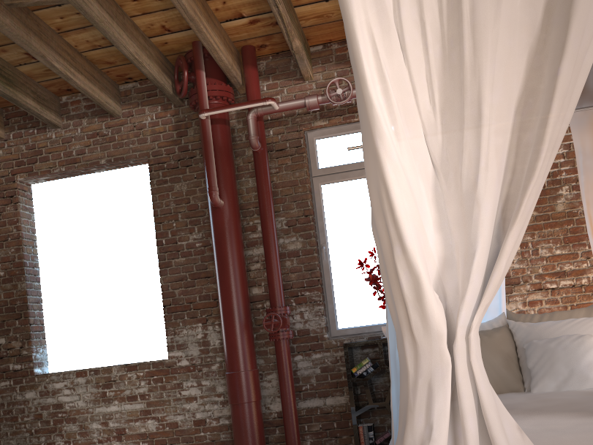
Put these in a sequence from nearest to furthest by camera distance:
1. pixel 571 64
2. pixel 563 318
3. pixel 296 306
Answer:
pixel 571 64, pixel 563 318, pixel 296 306

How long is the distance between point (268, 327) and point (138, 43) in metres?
2.37

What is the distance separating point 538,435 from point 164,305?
3990 millimetres

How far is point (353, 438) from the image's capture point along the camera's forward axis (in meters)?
5.13

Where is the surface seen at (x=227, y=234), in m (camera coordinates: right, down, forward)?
(-0.56, 0.10, 5.28)

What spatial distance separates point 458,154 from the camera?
183 cm

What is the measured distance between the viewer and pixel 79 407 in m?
5.65

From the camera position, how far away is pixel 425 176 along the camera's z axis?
1867 mm

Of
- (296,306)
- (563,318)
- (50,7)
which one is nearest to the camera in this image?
(563,318)

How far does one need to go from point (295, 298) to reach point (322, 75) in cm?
190

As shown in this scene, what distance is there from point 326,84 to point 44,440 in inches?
157

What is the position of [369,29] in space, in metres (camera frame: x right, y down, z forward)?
(0.20, -0.54, 1.88)

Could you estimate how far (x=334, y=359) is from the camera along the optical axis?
207 inches

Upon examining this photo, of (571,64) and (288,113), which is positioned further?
(288,113)

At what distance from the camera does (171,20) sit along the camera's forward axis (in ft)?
16.6

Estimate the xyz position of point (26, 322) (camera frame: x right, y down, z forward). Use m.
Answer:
(-2.45, 0.91, 5.86)

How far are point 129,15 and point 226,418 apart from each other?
3.25 m

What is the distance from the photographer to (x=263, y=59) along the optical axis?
18.9 feet

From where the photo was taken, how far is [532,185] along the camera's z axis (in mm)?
1724

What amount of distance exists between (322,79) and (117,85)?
6.06 ft

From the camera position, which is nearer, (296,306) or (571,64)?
(571,64)

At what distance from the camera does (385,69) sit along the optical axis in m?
1.87
